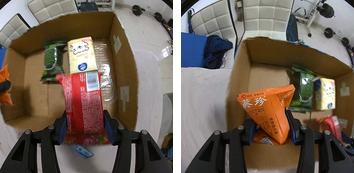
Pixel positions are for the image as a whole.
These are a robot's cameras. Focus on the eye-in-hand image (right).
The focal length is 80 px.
straight-line distance pixel 309,77 to the orange snack packet at 269,113 = 16 centimetres
straight-line distance pixel 298,26 to pixel 302,87 = 172 centimetres
straight-line distance pixel 313,62 to pixel 331,99 = 12 centimetres
straight-line distance pixel 243,30 to pixel 270,84 = 73 centimetres
further back: pixel 313,62 or the orange snack packet at 269,113 = pixel 313,62
pixel 243,30 camera distance = 65 centimetres
lens-to-pixel 302,87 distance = 19 centimetres
pixel 331,99 z-depth = 18 centimetres
